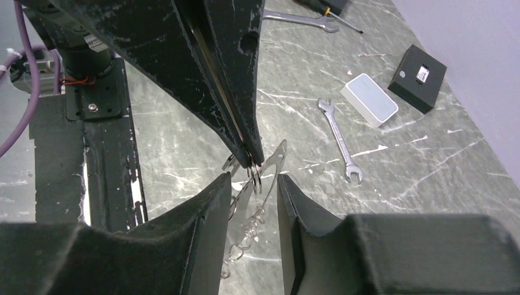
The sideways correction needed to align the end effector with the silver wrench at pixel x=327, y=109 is 12.4 cm right.
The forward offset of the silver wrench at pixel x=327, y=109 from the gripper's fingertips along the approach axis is 29.9 cm.
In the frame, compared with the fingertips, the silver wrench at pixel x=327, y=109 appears higher.
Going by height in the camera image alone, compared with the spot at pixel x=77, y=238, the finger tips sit higher.
